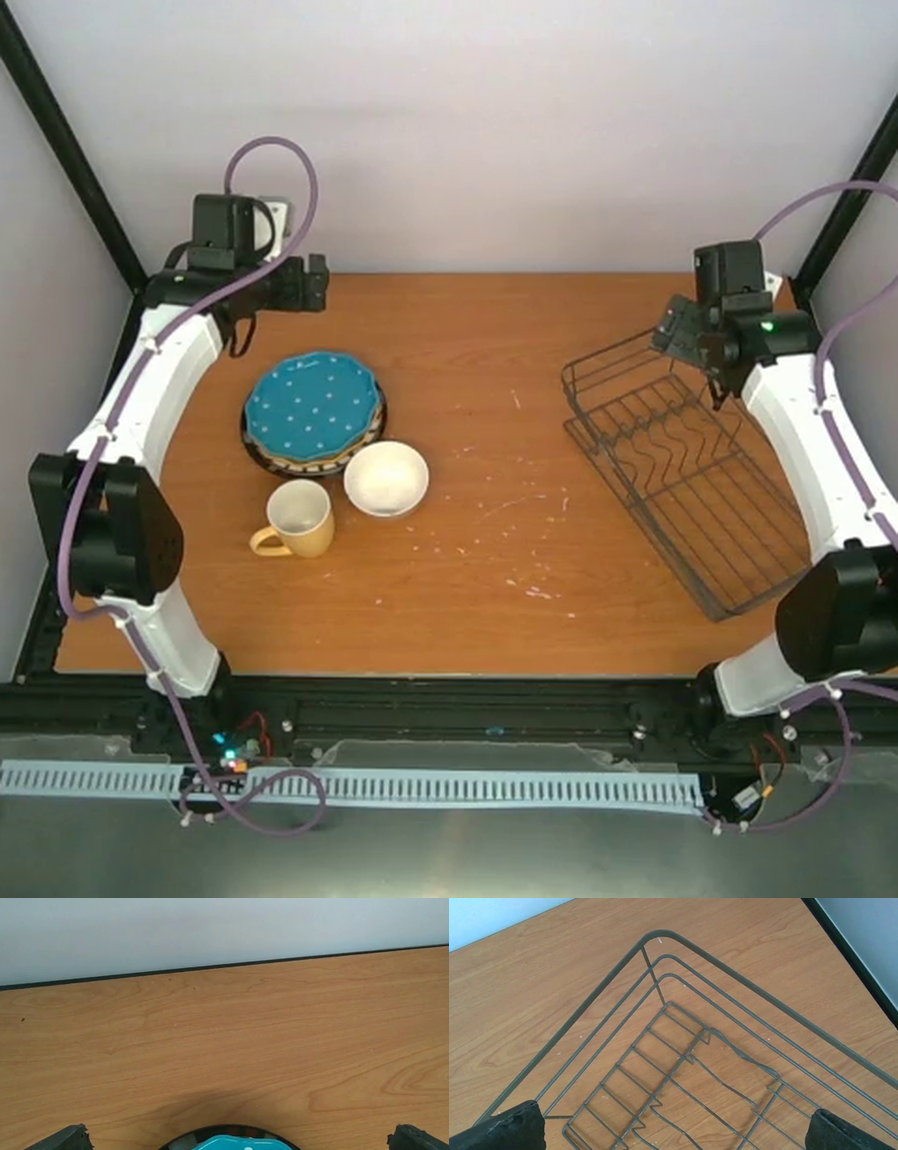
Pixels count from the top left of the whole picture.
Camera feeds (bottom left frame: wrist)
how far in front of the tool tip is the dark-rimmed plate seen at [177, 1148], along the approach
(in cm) Roughly 15.4 cm
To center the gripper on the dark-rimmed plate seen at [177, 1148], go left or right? Left
